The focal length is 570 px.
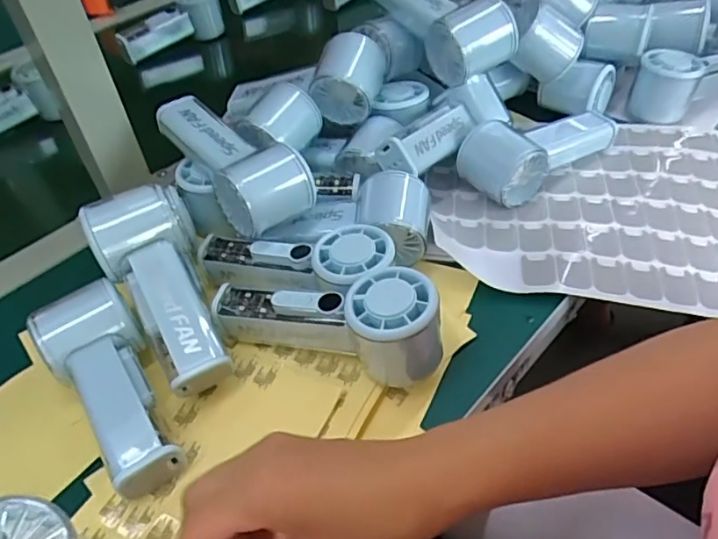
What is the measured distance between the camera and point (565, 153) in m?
0.507

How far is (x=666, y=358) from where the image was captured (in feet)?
1.027

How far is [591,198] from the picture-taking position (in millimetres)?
495

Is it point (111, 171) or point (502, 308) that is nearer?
point (502, 308)

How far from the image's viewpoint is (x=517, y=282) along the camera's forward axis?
1.439ft

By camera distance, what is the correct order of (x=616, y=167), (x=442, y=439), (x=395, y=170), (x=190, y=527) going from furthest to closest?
(x=616, y=167) > (x=395, y=170) > (x=442, y=439) > (x=190, y=527)

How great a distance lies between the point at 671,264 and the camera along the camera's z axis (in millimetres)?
447

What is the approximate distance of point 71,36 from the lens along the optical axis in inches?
16.70

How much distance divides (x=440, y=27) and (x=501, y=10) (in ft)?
0.177

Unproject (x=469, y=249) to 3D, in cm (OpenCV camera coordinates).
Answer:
(8.8, -1.6, 46.0)

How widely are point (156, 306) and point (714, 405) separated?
32.0 cm

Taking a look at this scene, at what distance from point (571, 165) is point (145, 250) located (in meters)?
0.372

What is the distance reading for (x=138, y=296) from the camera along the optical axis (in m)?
0.380

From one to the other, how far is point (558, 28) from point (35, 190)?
0.815m

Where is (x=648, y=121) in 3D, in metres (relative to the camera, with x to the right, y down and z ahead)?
(0.286, -0.146, 0.568)

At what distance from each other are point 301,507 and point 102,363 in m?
0.192

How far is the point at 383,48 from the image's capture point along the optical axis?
0.515 meters

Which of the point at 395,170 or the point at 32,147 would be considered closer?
the point at 395,170

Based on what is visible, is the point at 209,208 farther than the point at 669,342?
Yes

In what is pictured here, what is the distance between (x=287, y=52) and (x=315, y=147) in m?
0.557

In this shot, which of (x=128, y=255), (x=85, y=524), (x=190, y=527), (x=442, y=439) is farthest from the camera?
(x=128, y=255)

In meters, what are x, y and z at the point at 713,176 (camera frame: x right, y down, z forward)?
(0.318, -0.083, 0.516)

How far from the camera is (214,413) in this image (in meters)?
0.368
